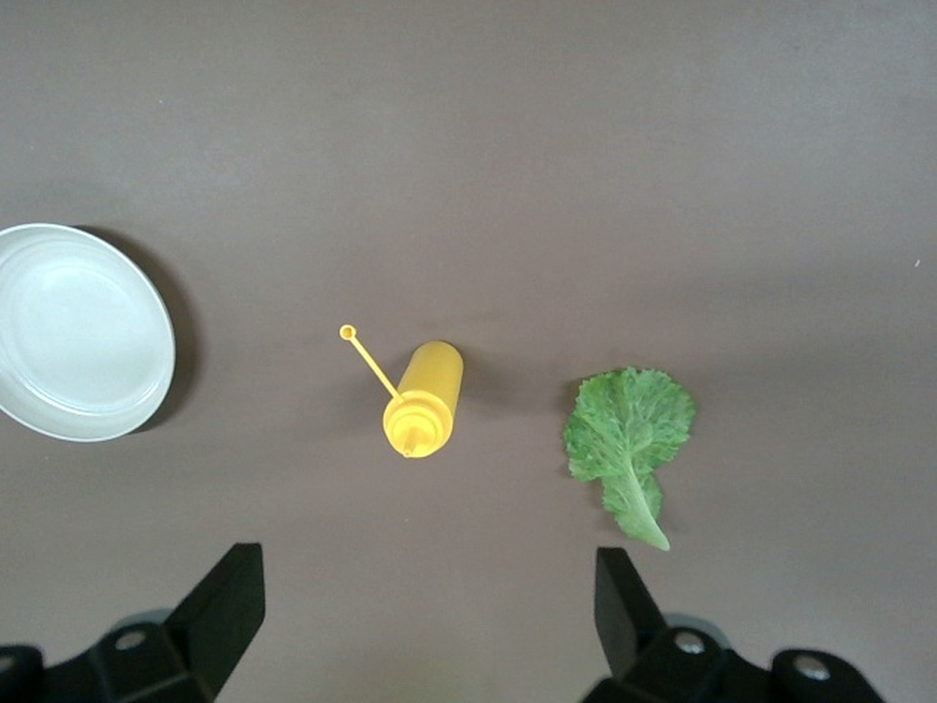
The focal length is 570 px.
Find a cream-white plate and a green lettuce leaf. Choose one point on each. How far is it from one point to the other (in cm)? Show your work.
Cream-white plate: pixel (85, 328), depth ≈ 51.4 cm
Green lettuce leaf: pixel (633, 416), depth ≈ 49.9 cm
Offset in the image plane ≈ 50.2 cm
Depth offset = 51.4 - 49.9 = 1.5 cm
Straight-line distance = √(offset in the image plane² + depth offset²) = √(50.2² + 1.5²) = 50.2 cm
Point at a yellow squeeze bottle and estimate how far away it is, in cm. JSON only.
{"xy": [420, 409], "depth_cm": 37.0}
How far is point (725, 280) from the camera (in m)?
0.482
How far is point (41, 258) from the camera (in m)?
0.495
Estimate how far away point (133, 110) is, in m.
0.466
